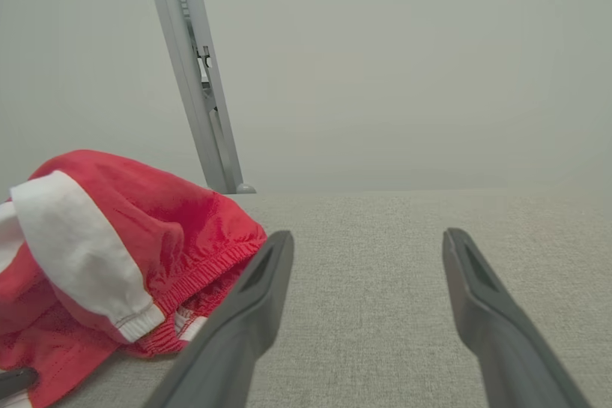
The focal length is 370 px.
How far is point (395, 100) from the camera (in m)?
0.65
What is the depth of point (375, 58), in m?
0.62
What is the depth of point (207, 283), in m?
0.24
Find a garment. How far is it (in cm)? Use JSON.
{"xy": [102, 262], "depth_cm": 18.2}
